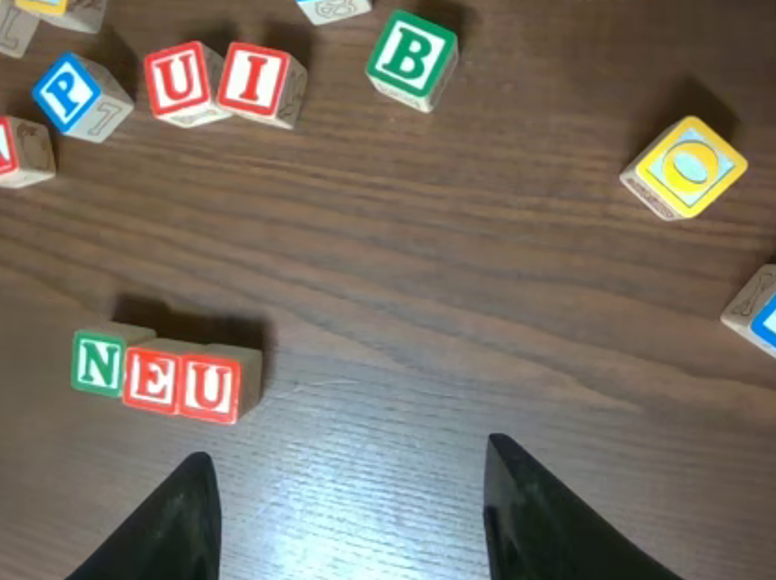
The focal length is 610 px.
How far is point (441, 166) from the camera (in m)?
0.283
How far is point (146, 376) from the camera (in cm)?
29.3
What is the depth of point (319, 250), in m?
0.300
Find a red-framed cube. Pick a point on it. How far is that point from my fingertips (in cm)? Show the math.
Where the fingertips would meet: pixel (331, 495), depth ~ 9.5 cm
Red-framed cube: pixel (10, 149), depth ~ 30.6 cm
Forward = object depth - fingertip depth = 30.6 - 9.5 = 21.1 cm
Right of the fingertips ~ -16.4 cm
Down from the fingertips ~ -9.8 cm
Straight-line distance = sqrt(forward**2 + right**2 + down**2) = sqrt(21.1**2 + (-16.4)**2 + (-9.8)**2) = 28.5 cm
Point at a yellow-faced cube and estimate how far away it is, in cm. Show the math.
Pixel: (680, 175)
Edges: (655, 141), (714, 200)
Span in pixels = sqrt((714 - 655)**2 + (200 - 141)**2) = 83 px
Actual span ~ 3.2 cm
Depth = focal length * actual span / span in pixels = 610 * 3.2 / 83 = 23.5 cm
